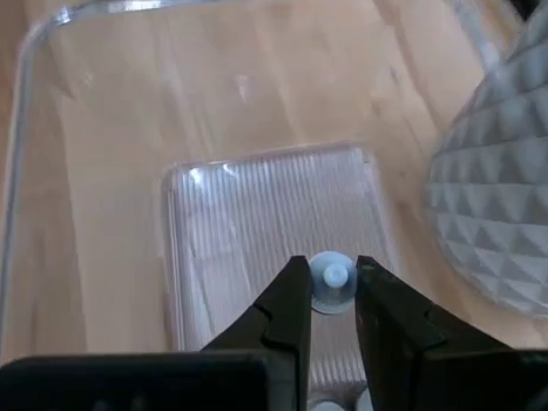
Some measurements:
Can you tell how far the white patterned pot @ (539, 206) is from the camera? 12.1 cm.
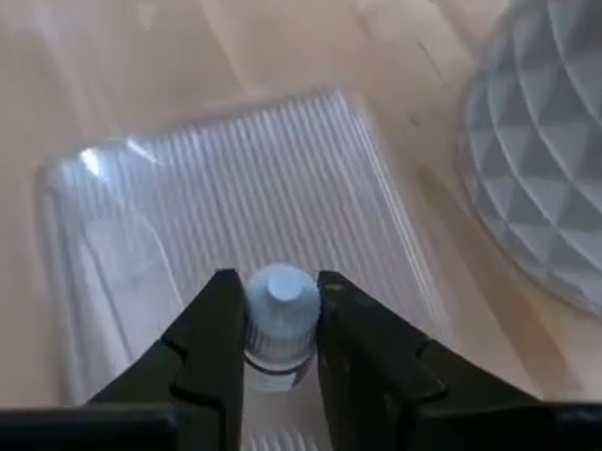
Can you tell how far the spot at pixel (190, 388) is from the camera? 6.2 cm.
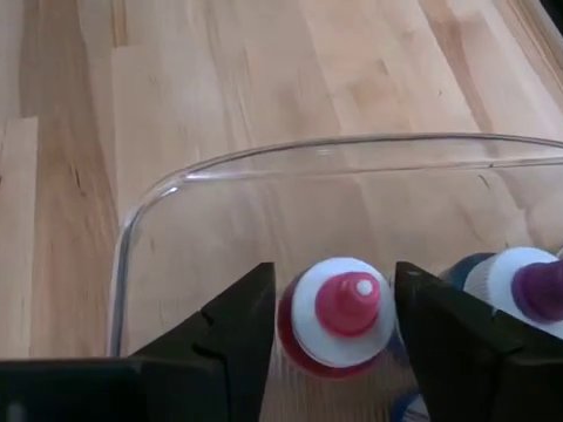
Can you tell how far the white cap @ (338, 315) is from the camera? 9.0 cm.
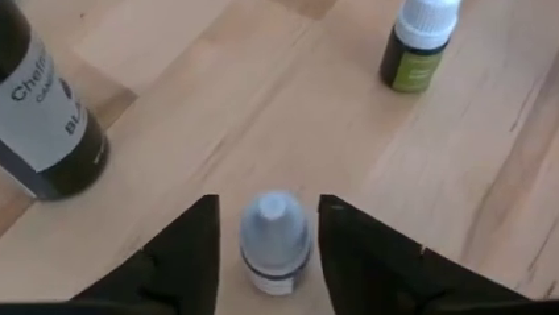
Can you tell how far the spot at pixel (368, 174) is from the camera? 14.6 cm.
